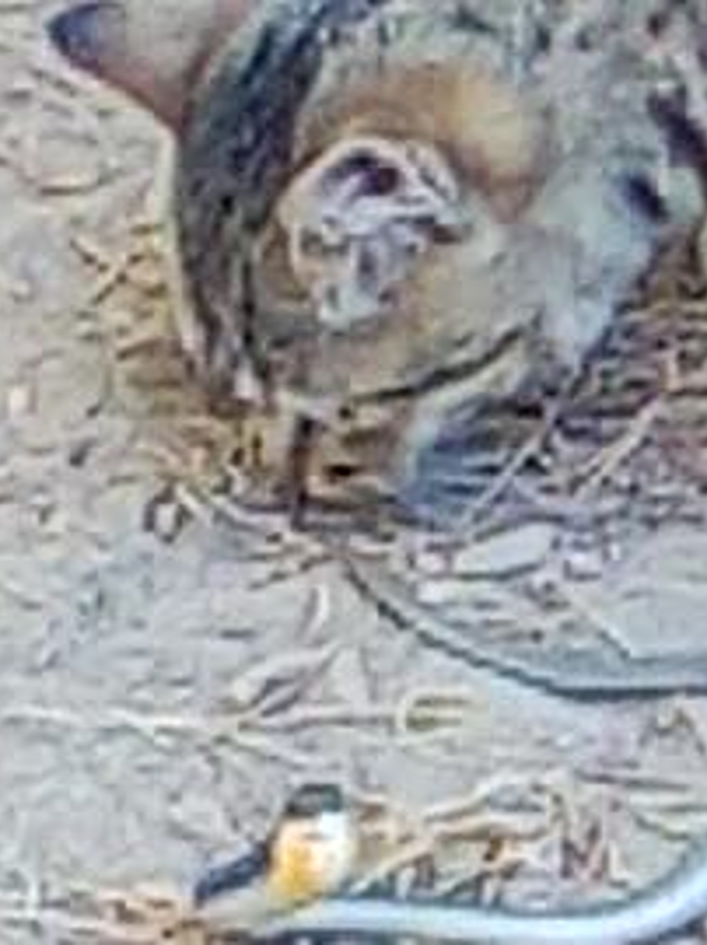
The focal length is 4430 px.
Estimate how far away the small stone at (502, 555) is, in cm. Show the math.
Edge pixels: (449, 569), (557, 538)
Actual span ≈ 7.6 cm
Apparent span = √((557 − 449)² + (569 − 538)²) = 112 px
Depth = focal length × actual span ÷ apparent span = 4430 × 7.6 ÷ 112 = 300.6 cm
